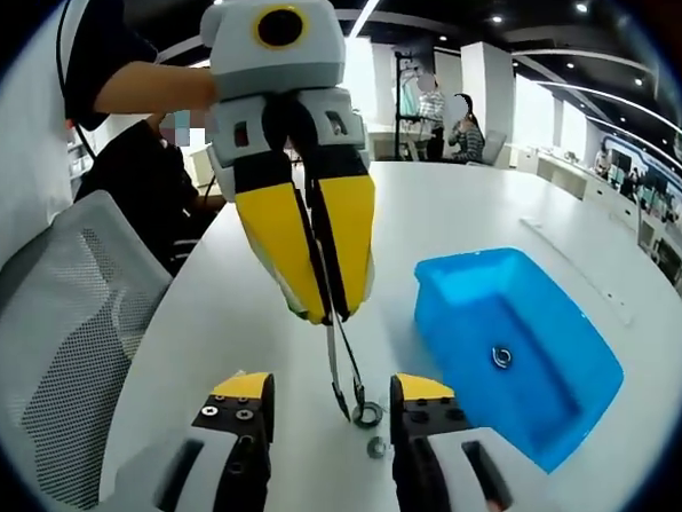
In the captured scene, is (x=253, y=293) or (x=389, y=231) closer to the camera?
(x=253, y=293)

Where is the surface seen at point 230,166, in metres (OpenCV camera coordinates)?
(-0.045, -0.037, 0.087)

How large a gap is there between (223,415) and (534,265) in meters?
0.245

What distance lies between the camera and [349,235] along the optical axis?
7.5 centimetres

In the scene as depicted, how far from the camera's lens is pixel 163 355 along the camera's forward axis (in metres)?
0.158

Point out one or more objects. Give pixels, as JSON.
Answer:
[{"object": "tweezers", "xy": [334, 360]}, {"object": "steel ring washer", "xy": [366, 416]}]

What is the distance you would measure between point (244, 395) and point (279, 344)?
0.327 feet

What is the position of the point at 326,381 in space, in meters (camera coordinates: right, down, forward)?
(-0.009, 0.086, 0.150)

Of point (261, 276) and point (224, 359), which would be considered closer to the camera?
point (224, 359)

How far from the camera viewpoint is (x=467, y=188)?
20.18 inches

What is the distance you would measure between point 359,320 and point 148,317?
0.243 m

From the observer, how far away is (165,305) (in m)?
0.212

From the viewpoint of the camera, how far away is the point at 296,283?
0.217ft

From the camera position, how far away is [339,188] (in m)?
0.082

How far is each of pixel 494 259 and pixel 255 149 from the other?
0.674ft

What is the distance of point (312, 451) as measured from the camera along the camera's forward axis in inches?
4.19

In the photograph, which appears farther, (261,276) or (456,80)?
(456,80)

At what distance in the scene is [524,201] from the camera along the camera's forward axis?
46.1cm
